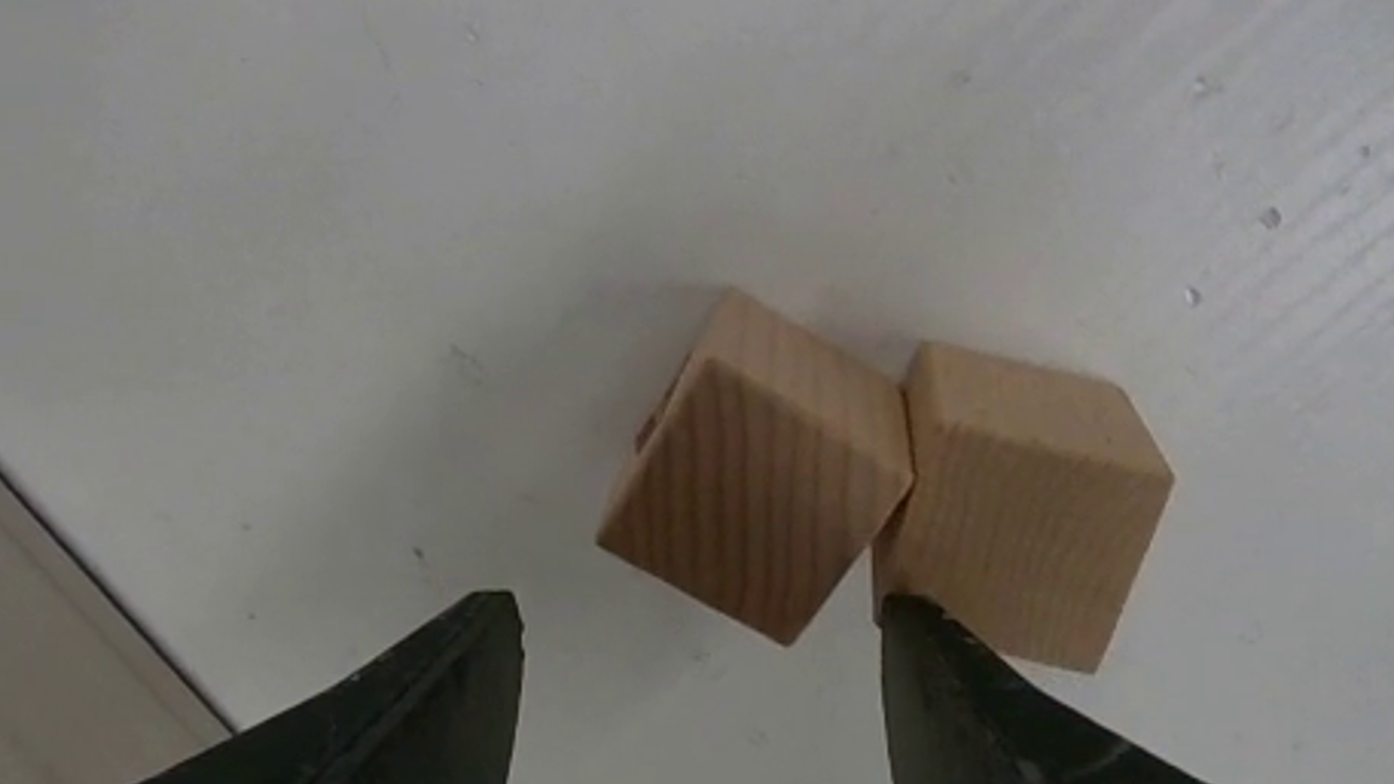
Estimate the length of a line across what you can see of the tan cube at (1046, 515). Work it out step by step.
Physical span ≈ 2.9 cm
Edge pixels: (914, 485), (1149, 539)
Span in pixels = √((1149 − 914)² + (539 − 485)²) = 241 px
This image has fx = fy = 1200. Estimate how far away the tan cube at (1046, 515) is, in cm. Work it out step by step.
Distance from the camera = focal length × physical span ÷ span in pixels = 1200 × 2.9 ÷ 241 = 14.4 cm
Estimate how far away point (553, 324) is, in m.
0.168
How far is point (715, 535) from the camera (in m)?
0.147
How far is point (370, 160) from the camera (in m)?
0.160
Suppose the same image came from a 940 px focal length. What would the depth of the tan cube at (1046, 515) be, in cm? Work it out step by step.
Distance from the camera = focal length × physical span ÷ span in pixels = 940 × 2.9 ÷ 241 = 11.3 cm
